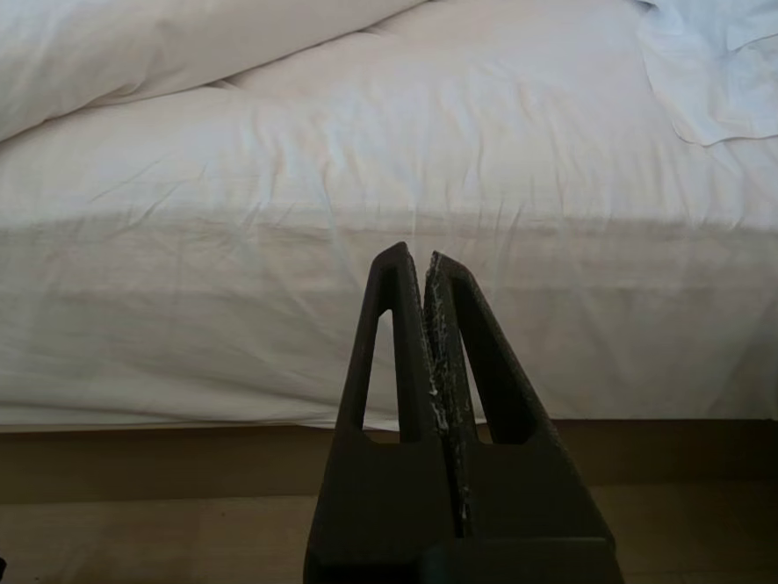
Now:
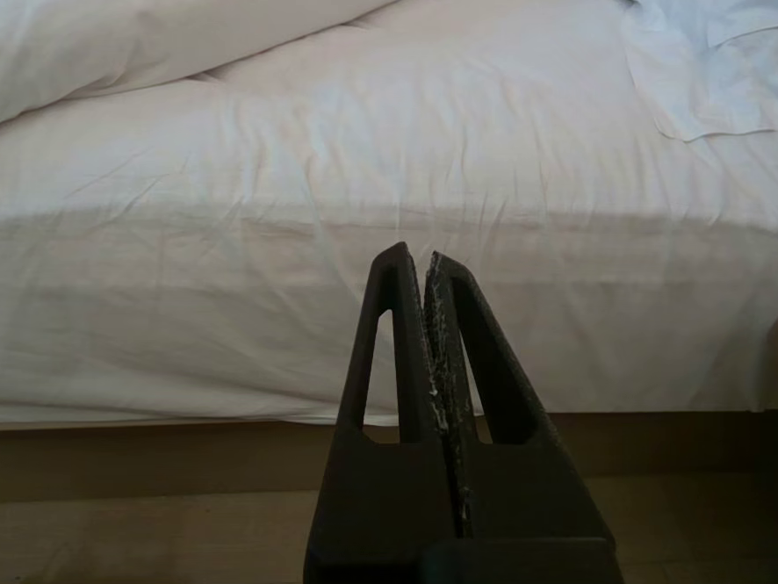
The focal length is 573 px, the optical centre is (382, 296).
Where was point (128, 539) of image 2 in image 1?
[145, 542]
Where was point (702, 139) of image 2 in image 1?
[721, 143]
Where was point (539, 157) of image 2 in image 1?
[556, 162]
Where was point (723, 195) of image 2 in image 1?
[744, 200]
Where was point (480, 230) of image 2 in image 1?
[497, 235]
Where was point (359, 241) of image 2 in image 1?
[375, 247]
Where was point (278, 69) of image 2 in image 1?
[295, 76]
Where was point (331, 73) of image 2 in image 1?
[348, 79]
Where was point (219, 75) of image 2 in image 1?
[237, 83]
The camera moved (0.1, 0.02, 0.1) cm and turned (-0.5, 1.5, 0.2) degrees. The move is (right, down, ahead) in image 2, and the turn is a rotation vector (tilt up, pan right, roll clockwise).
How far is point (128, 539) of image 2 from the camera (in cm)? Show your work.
In image 1: (145, 542)
Lens distortion: small
Without the rotation = (145, 542) rotated by (0.5, -1.5, -0.2) degrees = (129, 540)
Parallax in x = 129 - 128 = 1 px, too small to triangulate
Estimated depth: about 68.0 cm
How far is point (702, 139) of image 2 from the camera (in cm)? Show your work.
In image 1: (721, 143)
Lens distortion: small
Without the rotation = (721, 143) rotated by (0.5, -1.5, -0.2) degrees = (701, 139)
Parallax in x = 701 - 702 = -1 px, too small to triangulate
Estimated depth: about 44.4 cm
